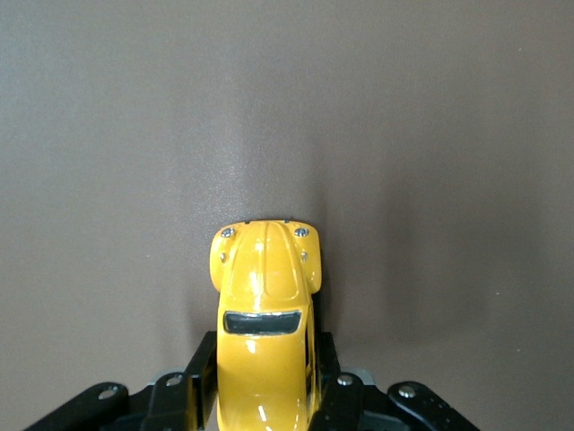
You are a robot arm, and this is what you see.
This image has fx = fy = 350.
Query: Estimate depth: the yellow beetle car at pixel [265, 338]. Reply in plain English.
Result: The depth of the yellow beetle car at pixel [265, 338] is 12.6 centimeters.
Query: Estimate depth: pixel [73, 306]. Reply in plain English.
Result: The depth of pixel [73, 306] is 17.1 centimeters.
Query: Estimate depth: pixel [265, 391]. Reply in plain English.
Result: The depth of pixel [265, 391] is 12.5 centimeters.
Query: Estimate depth: pixel [546, 138]. Reply in plain English.
Result: The depth of pixel [546, 138] is 15.0 centimeters.
Query: Estimate depth: pixel [381, 65]. Reply in plain English.
Result: The depth of pixel [381, 65] is 15.4 centimeters.
Query: Estimate depth: pixel [457, 317]. Reply in plain English.
Result: The depth of pixel [457, 317] is 15.6 centimeters.
Query: Between pixel [381, 65] and pixel [73, 306], what's the distance? Reply in plain English.
Result: The estimated distance from pixel [73, 306] to pixel [381, 65] is 18.7 centimeters.
